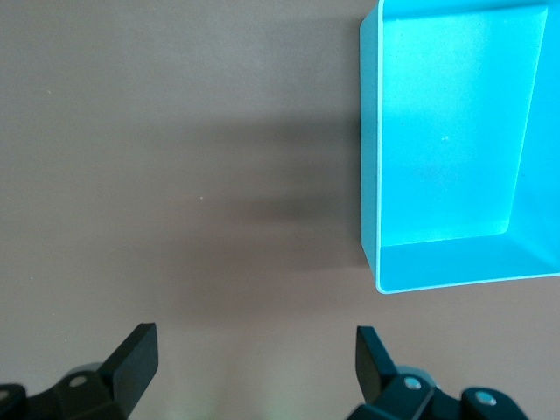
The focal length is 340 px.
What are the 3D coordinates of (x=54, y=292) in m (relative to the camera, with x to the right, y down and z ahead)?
(-0.338, 0.121, 0.498)

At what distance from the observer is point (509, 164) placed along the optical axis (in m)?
0.464

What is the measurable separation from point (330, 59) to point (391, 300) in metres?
0.367

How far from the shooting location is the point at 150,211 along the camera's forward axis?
18.20 inches

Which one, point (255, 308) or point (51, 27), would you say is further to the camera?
point (255, 308)

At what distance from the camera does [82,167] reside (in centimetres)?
43.7

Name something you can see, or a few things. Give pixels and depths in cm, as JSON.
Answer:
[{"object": "blue box", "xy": [445, 130], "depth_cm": 44.4}]

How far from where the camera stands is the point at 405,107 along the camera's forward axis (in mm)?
431

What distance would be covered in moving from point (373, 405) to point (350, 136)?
15.19 inches

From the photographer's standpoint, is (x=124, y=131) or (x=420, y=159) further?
(x=420, y=159)

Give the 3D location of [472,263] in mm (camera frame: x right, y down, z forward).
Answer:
(247, 68, 438)

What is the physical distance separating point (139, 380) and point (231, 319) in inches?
16.31

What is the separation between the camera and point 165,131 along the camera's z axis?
0.427 meters

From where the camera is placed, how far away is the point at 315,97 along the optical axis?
0.422m

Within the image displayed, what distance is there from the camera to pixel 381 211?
0.479 meters

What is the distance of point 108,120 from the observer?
419 millimetres

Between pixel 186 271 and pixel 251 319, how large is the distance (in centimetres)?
12.8

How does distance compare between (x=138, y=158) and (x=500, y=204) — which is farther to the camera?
(x=500, y=204)
